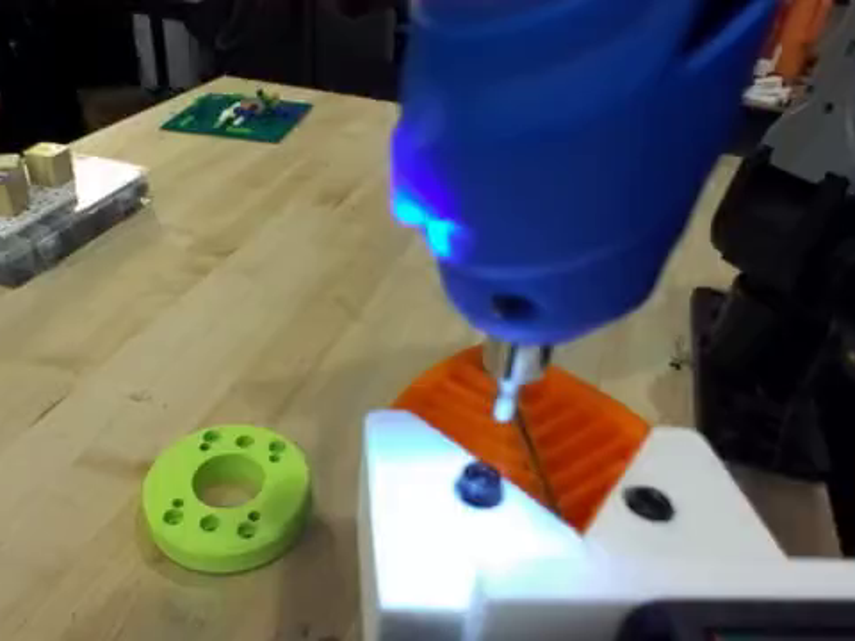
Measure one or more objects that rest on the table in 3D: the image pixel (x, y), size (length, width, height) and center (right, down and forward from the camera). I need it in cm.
- lime green ring: [196, 536], [8.4, 8.3, 2.1], [-10.6, 9.6, 33.4] cm

